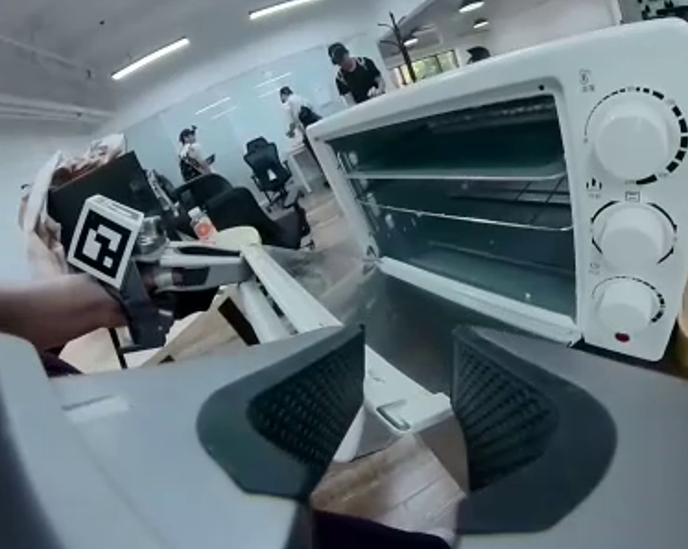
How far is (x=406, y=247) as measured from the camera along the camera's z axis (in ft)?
1.508

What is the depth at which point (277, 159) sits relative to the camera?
4.148 metres

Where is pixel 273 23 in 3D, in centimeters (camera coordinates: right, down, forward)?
(-151.0, -417.1, 363.5)

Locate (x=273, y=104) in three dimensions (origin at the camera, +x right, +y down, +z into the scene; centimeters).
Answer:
(-138.4, -289.5, 437.1)

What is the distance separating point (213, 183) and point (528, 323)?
1501 millimetres

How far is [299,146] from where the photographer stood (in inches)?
170.99

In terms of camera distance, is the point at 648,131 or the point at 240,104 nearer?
the point at 648,131

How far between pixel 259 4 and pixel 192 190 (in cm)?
442.9

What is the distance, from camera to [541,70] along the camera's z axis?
9.3 cm

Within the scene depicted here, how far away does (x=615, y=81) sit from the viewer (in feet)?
0.215

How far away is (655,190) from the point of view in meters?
0.079

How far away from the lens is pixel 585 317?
0.598 feet

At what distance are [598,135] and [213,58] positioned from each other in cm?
566.3

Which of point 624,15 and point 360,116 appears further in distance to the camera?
point 624,15

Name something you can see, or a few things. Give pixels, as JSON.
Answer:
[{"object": "wire rack", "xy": [460, 210]}]

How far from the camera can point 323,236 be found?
2767 millimetres

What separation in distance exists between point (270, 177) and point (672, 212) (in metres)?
4.666

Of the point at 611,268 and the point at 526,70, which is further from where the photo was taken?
the point at 611,268
